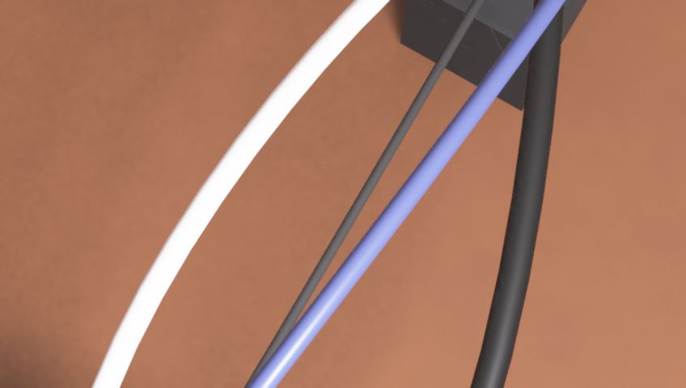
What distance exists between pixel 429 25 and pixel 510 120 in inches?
2.62

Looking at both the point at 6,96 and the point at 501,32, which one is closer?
the point at 501,32

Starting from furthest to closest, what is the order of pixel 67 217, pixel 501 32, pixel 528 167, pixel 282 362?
pixel 67 217 → pixel 501 32 → pixel 528 167 → pixel 282 362

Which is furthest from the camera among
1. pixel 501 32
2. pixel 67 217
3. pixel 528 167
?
pixel 67 217

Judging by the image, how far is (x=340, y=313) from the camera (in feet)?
2.73

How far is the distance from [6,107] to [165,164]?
0.08 metres

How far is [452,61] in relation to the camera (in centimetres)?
84.7

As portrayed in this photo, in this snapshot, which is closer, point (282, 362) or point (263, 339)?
point (282, 362)

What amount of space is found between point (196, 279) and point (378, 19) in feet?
0.49

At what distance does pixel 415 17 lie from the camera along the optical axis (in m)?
0.82

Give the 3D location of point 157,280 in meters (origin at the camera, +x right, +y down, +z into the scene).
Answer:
(-0.064, 0.030, 0.638)

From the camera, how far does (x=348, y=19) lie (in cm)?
66.0

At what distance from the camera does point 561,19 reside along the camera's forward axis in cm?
65.9

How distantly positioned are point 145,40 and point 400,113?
0.407 feet

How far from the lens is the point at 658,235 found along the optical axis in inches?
33.27

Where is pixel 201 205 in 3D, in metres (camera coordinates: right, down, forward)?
(-0.049, 0.004, 0.640)

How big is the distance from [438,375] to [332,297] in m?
0.32

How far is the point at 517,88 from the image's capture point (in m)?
0.83

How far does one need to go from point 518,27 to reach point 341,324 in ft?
0.52

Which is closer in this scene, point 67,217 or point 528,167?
point 528,167

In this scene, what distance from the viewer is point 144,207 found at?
2.765 feet

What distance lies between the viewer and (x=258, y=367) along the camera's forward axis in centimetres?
62.3

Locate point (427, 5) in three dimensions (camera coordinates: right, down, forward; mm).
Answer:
(37, -82, 802)
